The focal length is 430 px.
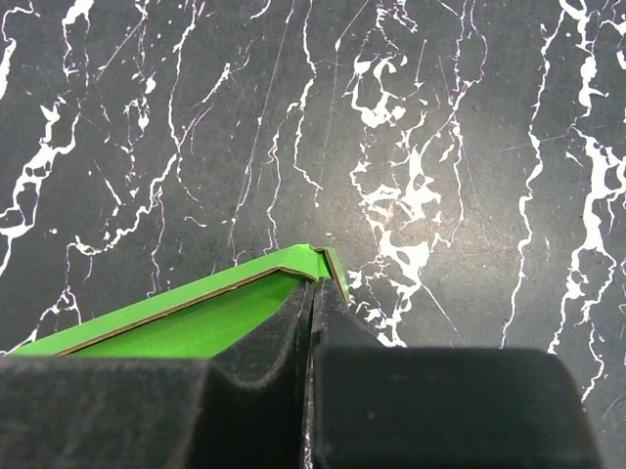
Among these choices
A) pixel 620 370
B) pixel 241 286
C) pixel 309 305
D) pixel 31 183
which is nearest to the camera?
pixel 309 305

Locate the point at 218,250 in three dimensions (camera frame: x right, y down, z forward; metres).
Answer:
(-0.053, 0.009, 0.242)

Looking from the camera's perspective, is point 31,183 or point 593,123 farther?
point 31,183

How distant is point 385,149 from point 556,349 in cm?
14.2

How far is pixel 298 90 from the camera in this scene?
0.245 metres

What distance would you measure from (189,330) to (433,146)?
0.161 meters

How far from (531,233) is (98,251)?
0.244 m

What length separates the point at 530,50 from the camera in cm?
23.4

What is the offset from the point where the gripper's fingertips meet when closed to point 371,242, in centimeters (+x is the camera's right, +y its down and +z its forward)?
(3.2, -1.5, 8.4)

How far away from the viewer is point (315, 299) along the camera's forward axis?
0.408ft

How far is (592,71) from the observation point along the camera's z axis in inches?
9.02

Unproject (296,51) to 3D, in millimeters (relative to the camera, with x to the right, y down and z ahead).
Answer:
(-9, -106, 247)

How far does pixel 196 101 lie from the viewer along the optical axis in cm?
25.1

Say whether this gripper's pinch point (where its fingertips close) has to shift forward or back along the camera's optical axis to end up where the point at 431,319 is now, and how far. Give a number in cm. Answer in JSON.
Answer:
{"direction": "forward", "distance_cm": 7.8}

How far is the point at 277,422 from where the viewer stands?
0.061 meters

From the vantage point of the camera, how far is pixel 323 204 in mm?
238

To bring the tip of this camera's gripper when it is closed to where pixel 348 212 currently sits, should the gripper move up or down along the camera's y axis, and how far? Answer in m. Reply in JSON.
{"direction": "up", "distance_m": 0.031}

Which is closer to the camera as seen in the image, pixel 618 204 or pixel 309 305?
pixel 309 305

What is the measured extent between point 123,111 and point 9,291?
12.3 centimetres

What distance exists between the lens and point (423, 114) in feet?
0.777

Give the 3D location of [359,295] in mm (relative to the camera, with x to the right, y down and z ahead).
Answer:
(26, 34, 232)

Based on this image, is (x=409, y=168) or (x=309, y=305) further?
(x=409, y=168)

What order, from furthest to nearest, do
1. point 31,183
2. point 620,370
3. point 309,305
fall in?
point 31,183
point 620,370
point 309,305

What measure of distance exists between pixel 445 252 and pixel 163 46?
20.3 cm

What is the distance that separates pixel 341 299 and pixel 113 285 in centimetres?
17.5

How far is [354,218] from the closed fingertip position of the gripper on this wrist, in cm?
9.4

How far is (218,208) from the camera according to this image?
24.4 centimetres
